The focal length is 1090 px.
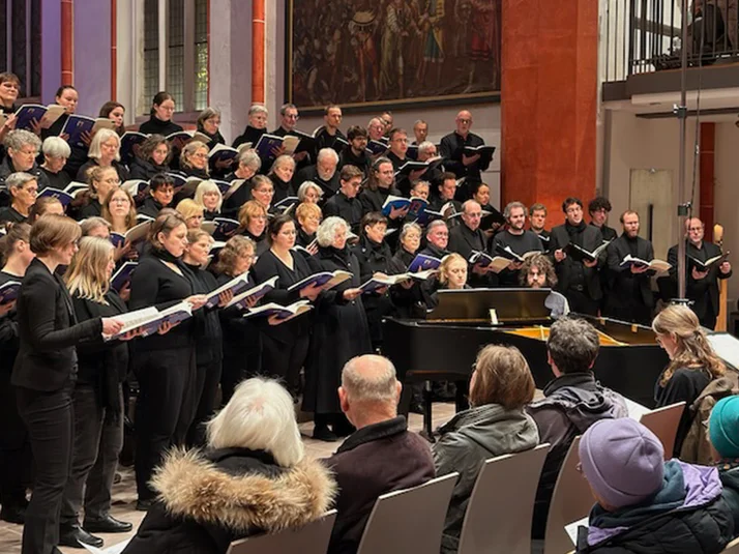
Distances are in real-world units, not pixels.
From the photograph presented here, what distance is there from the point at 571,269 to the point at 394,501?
22.1 ft

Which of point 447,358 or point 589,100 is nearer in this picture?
point 447,358

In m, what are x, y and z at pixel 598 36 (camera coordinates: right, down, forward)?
(2.42, -2.53, 11.48)

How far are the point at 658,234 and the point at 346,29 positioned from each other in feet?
15.2

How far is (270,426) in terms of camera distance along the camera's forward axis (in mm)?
2729

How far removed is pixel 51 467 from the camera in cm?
431

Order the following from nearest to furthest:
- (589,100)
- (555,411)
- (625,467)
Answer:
(625,467), (555,411), (589,100)

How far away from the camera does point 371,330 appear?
7.85 metres

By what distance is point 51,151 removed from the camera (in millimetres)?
7008

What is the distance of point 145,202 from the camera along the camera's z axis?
712 centimetres

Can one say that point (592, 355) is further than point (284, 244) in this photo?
No

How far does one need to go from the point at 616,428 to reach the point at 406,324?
4333 mm

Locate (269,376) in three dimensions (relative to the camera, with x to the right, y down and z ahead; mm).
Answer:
(-622, 619, 6781)

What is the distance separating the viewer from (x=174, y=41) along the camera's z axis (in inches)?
625

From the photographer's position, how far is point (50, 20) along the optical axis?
16.4m

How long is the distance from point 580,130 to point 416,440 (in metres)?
8.57

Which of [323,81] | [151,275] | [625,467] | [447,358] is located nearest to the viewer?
[625,467]

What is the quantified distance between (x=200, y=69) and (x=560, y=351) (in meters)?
12.3

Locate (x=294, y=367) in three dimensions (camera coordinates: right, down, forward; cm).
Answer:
(-49, 59, 711)

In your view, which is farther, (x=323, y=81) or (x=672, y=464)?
(x=323, y=81)

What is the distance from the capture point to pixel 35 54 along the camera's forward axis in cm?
1683

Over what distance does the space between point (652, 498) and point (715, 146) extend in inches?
443

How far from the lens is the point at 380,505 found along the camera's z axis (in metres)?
2.94
